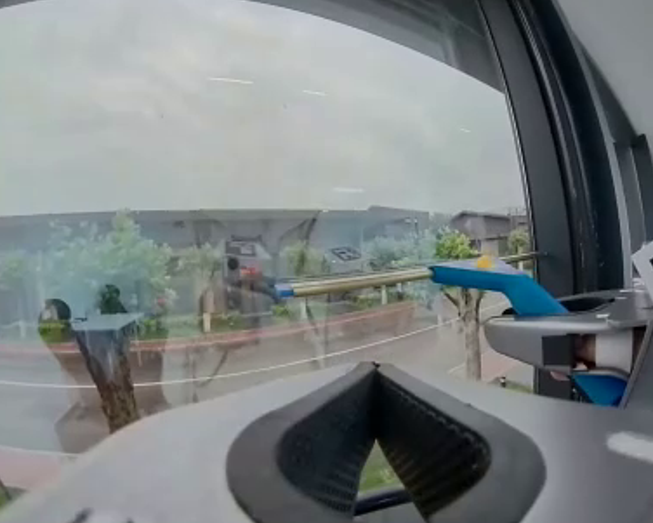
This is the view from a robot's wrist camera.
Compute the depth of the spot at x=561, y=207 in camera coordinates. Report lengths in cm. 26.3 cm
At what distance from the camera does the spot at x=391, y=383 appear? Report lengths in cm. 9.2 cm
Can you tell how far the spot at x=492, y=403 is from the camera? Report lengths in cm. 6.5 cm
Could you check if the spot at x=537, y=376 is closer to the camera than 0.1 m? no
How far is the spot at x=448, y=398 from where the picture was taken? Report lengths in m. 0.074 m
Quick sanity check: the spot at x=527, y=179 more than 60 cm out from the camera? no
